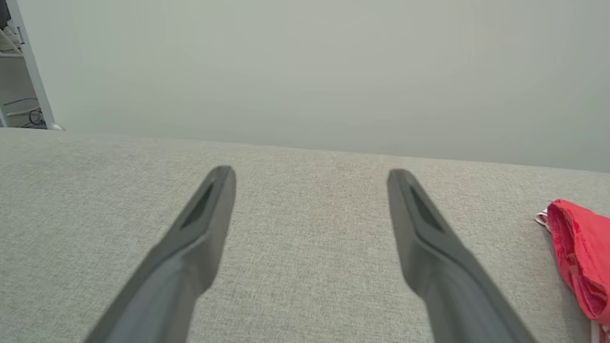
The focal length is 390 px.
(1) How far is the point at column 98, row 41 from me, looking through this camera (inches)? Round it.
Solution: 28 in
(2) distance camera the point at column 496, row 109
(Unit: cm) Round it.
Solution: 65 cm
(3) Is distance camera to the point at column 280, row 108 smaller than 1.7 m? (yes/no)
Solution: yes
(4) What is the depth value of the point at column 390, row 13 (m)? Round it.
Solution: 0.60 m
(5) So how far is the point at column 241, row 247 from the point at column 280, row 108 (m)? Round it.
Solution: 0.45 m
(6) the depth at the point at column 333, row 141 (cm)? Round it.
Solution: 74 cm
